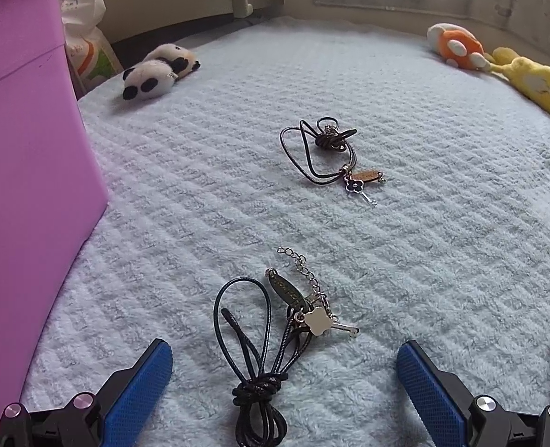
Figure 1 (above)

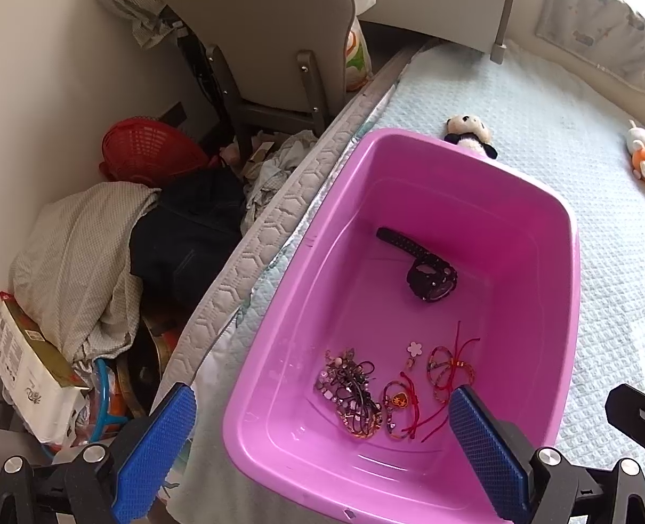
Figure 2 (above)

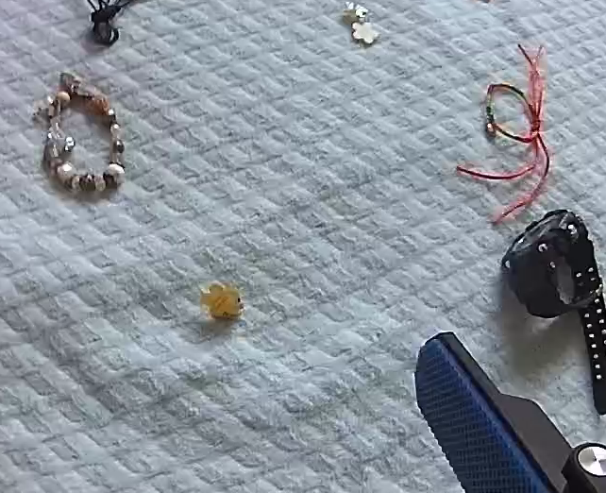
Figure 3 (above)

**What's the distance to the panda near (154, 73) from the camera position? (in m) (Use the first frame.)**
0.31 metres

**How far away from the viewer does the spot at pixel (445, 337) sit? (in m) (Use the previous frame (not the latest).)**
0.40 metres

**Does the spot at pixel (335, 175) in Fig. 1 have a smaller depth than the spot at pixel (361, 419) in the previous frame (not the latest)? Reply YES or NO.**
YES

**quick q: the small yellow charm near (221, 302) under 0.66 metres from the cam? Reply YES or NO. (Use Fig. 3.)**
YES

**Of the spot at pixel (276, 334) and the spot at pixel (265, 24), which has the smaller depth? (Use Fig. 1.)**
the spot at pixel (276, 334)

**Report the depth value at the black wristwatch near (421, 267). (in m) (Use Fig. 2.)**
0.43 metres

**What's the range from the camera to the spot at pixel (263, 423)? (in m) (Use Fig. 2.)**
0.26 metres

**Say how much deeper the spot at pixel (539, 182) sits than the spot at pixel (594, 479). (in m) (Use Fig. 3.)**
0.30 metres

